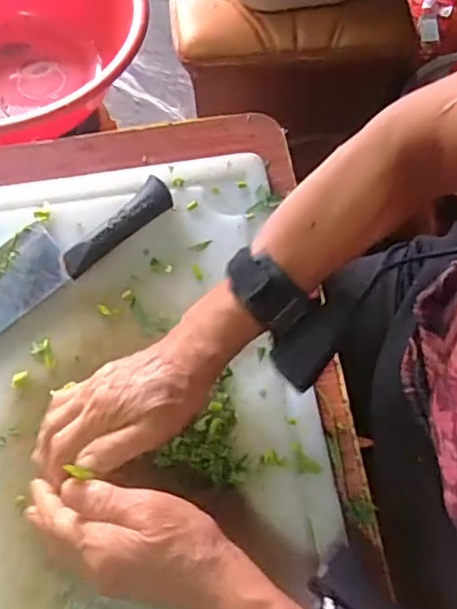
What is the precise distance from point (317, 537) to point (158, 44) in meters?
1.17

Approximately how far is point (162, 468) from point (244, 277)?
0.16 metres

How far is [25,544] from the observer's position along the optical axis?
46.1cm

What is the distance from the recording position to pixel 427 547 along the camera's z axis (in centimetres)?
58.1

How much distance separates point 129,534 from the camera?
38.1 centimetres

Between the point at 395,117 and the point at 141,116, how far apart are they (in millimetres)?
985

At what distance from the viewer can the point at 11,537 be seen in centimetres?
46.2

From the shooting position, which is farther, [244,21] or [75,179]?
[244,21]

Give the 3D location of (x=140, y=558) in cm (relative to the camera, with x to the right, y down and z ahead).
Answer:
(-5.2, 14.1, 37.5)

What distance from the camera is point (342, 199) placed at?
15.53 inches

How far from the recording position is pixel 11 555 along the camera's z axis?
459mm

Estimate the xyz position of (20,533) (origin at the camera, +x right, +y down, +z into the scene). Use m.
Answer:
(-0.152, 0.160, 0.462)

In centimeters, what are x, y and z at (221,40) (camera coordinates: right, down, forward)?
(-1.1, -42.1, 87.4)

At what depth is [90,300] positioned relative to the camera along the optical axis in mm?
509

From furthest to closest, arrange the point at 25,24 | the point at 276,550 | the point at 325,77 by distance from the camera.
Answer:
the point at 325,77
the point at 25,24
the point at 276,550

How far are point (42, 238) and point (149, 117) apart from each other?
0.83m

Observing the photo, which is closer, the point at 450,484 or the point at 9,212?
the point at 450,484

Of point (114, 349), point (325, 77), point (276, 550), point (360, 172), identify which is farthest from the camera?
point (325, 77)

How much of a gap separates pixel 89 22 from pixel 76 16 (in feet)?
0.09

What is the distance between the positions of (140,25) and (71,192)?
260 mm

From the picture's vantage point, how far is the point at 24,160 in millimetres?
563

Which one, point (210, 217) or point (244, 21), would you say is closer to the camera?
point (210, 217)

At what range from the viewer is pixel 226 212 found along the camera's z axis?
54.4cm
